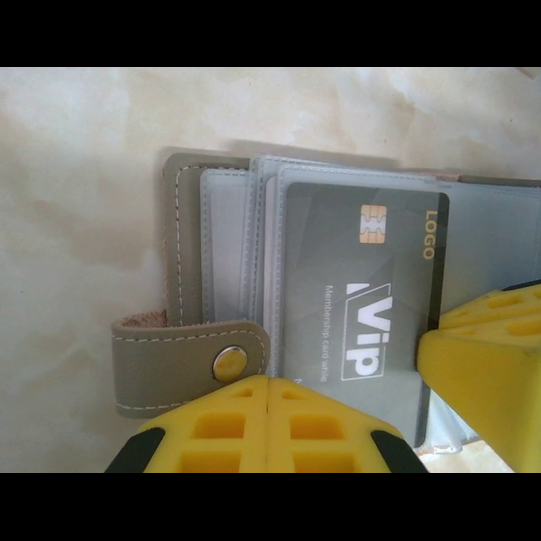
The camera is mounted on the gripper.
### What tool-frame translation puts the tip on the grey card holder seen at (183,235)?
2.4 centimeters to the left, 4.1 centimeters up, 1.8 centimeters forward

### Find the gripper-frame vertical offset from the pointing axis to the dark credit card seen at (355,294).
2.3 centimeters up

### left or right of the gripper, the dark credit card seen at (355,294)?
right

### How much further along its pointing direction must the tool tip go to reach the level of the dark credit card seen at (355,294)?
1.6 centimeters

